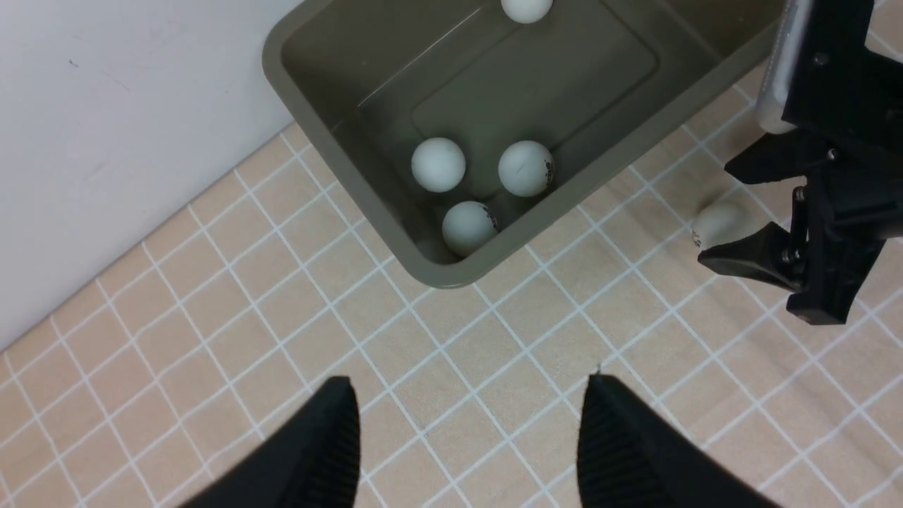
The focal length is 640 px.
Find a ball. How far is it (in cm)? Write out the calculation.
Pixel: (525, 163)
Opposite edges: (498, 168), (554, 168)
Size in pixels = 554 - 498 = 56 px
Actual size ≈ 3.9 cm
Depth = focal length · actual size / size in pixels = 640 · 3.9 / 56 = 44.6 cm
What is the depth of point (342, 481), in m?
0.101
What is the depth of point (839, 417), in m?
0.404
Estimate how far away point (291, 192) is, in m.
0.510
